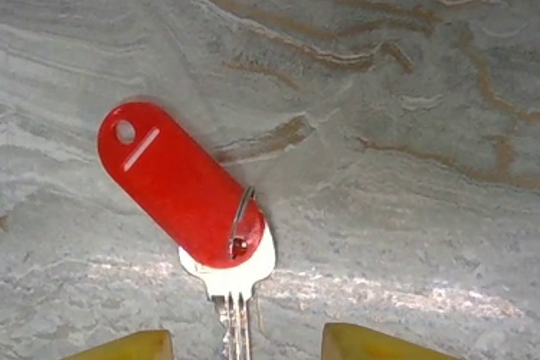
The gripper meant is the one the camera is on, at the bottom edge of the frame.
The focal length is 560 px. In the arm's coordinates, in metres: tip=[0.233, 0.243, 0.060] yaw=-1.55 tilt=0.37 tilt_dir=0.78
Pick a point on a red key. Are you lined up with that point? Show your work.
Red key: at (182, 186)
Spot straight below the gripper: (295, 256)
Offset right in the image ≈ -0.026 m
Offset up in the image ≈ 0.018 m
Image right, in the arm's axes = (cos(yaw), sin(yaw)) = (cos(-1.55), sin(-1.55)) = (0.021, -1.000)
Image up, in the arm's axes = (-sin(yaw), cos(yaw)) = (1.000, 0.021)
Move = offset right × image right + offset up × image up = -0.026 × (0.021, -1.000) + 0.018 × (1.000, 0.021) = (0.017, 0.026) m
Goal = tip + move = (0.233, 0.243) + (0.017, 0.026) = (0.250, 0.269) m
Distance to move = √(0.017² + 0.026²) = 0.031 m
Lined up (within 0.02 m)? 0.031 ≥ 0.02, so no
